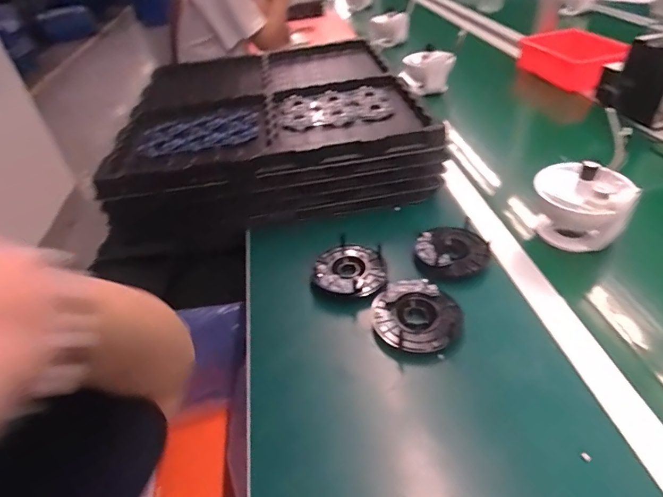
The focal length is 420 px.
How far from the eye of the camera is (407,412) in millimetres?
425

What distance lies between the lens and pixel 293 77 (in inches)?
39.75

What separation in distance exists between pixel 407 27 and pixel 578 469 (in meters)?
1.48

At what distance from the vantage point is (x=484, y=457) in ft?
1.27

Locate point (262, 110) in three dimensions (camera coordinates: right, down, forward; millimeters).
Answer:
(-130, -259, 779)

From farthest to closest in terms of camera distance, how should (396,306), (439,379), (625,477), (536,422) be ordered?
(396,306)
(439,379)
(536,422)
(625,477)

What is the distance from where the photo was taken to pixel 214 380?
32.37 inches

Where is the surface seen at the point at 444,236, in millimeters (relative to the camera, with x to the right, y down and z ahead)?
(164, -18, 602)

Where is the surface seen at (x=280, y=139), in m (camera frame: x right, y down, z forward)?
(-0.084, -0.179, 0.686)

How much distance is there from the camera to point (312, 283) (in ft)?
1.81

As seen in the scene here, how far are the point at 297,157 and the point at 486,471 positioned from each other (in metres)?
0.47

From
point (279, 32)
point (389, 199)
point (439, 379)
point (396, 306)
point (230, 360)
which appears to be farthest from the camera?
point (279, 32)

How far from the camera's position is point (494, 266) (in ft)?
1.79

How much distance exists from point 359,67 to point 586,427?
98.3 centimetres

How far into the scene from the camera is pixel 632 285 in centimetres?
101.4

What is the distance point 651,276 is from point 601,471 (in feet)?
2.70

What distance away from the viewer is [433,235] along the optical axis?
59.5cm

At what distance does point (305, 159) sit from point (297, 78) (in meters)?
0.47

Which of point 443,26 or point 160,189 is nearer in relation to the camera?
point 160,189

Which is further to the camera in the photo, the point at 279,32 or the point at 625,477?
the point at 279,32

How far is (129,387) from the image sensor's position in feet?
0.81

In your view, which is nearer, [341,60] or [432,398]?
[432,398]

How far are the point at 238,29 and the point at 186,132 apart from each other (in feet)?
3.00
